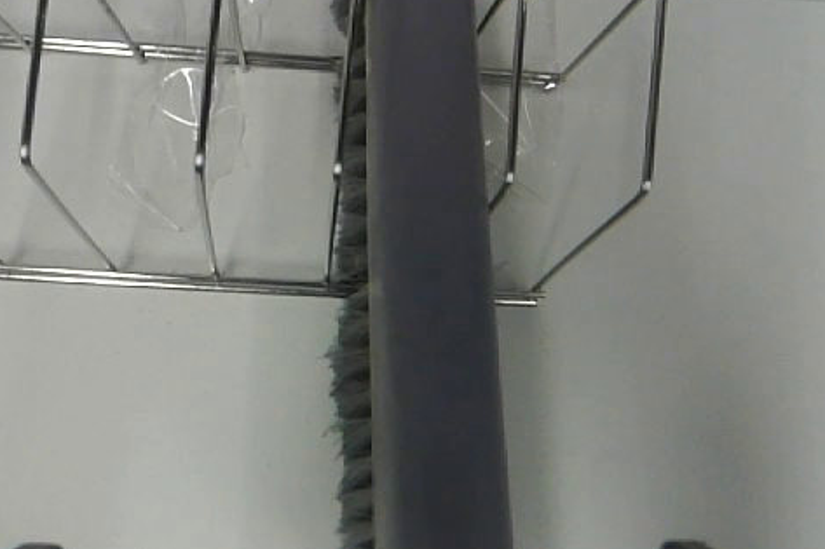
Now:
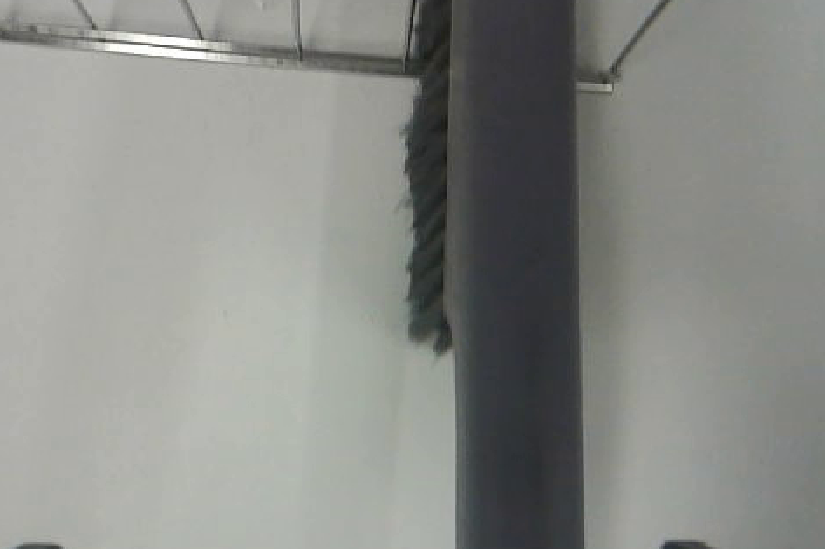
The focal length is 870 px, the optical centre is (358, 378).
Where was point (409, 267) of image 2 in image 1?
[338, 497]
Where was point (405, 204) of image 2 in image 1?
[332, 429]
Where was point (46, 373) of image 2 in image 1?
out of view
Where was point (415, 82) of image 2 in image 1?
[338, 303]
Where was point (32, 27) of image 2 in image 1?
out of view
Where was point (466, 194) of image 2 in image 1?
[391, 493]
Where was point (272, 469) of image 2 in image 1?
out of view
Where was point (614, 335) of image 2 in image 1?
out of view
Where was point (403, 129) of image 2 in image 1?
[328, 352]
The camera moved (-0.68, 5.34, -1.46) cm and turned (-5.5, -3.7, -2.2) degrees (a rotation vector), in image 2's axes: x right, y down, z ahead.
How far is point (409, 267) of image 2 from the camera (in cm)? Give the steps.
In image 1: (338, 497)
Lens distortion: small
Without the rotation = (338, 497) rotated by (5.5, 3.7, 2.2) degrees = (391, 413)
Parallax in y = 413 − 267 = 146 px
Pixels from centre = 413 − 378 = 35 px
Depth = (focal length × move down − pixels from centre × move ahead) ÷ parallax = (870 × 5.34 − 35 × (-1.46)) ÷ 146 = (4645.8 − (-51.1)) ÷ 146 = 4696.9 ÷ 146 = 32.2 cm
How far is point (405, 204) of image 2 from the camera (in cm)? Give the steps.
In image 1: (332, 429)
Lens distortion: small
Without the rotation = (332, 429) rotated by (5.5, 3.7, 2.2) degrees = (388, 345)
Parallax in y = 345 − 204 = 141 px
Pixels from centre = 345 − 378 = -33 px
Depth = (focal length × move down − pixels from centre × move ahead) ÷ parallax = (870 × 5.34 − (-33) × (-1.46)) ÷ 141 = (4645.8 − 48.18) ÷ 141 = 4597.62 ÷ 141 = 32.6 cm
